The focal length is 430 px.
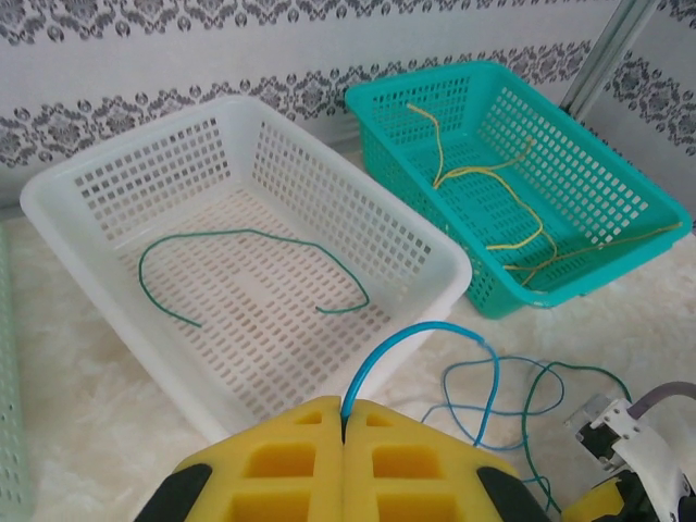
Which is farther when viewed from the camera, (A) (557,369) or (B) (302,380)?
(A) (557,369)

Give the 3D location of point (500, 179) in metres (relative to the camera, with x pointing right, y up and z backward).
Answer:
(0.228, 0.120, -0.608)

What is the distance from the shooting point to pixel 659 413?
431mm

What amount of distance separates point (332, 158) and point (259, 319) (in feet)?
0.594

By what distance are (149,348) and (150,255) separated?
0.193 m

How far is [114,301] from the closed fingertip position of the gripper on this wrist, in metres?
0.284

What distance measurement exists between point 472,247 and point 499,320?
126 mm

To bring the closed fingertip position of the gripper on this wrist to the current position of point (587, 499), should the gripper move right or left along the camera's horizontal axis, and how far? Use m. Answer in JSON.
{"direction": "right", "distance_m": 0.197}

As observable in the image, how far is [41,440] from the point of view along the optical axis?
35.3 cm

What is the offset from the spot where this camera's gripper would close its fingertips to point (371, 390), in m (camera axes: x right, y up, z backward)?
(0.021, -0.056, -0.211)

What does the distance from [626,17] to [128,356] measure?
843mm

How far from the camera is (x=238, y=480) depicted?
2.39 inches

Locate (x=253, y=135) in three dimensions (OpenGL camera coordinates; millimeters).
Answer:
(-102, 152, -504)

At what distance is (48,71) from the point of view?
0.424m

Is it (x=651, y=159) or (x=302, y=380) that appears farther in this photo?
(x=651, y=159)

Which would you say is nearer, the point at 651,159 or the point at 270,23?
the point at 270,23

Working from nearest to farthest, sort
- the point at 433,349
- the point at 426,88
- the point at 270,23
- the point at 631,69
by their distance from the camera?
the point at 433,349 < the point at 270,23 < the point at 426,88 < the point at 631,69

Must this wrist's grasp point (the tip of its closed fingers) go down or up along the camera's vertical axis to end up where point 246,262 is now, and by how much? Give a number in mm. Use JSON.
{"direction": "up", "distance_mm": 36}

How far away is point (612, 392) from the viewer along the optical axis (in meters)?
0.440

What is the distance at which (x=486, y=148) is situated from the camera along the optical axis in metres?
0.643

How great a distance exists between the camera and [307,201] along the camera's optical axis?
491mm

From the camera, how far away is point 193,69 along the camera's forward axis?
47.9cm

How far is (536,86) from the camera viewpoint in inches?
28.88

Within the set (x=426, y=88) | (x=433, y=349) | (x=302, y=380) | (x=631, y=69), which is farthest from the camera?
(x=631, y=69)

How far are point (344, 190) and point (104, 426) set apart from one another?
311 mm

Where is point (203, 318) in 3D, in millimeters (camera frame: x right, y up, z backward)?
(-138, -54, -430)

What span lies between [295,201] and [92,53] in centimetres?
25.3
